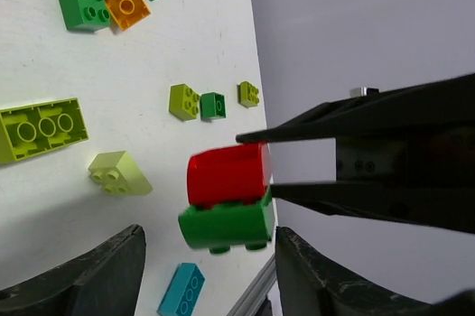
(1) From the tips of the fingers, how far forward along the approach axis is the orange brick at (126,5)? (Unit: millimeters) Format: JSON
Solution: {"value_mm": 252}
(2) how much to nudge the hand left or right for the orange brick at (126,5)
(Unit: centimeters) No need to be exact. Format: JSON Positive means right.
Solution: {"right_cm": -8}
